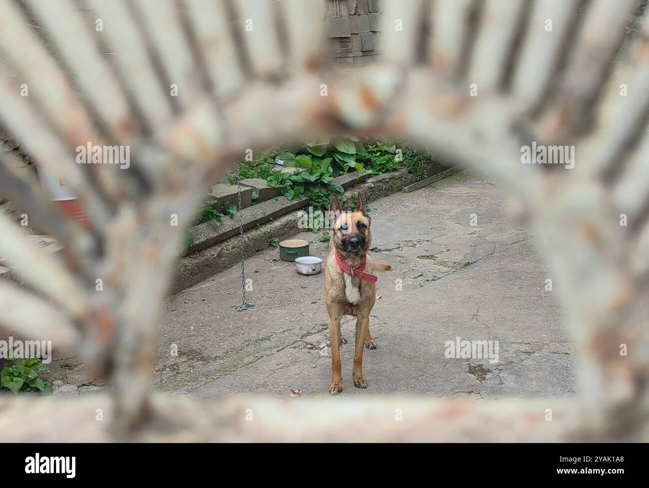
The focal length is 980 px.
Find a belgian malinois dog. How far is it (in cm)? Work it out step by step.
Position in the image: (350, 286)
Opposite edges: (340, 391), (359, 195)
Span in pixels = sqrt((359 - 340)^2 + (391 - 195)^2) = 197 px
True span ≈ 90.9 cm
Depth = focal length * true span / span in pixels = 980 * 90.9 / 197 = 452.2 cm
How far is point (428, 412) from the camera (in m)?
2.42
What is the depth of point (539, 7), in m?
2.31
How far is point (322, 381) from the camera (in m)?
4.58
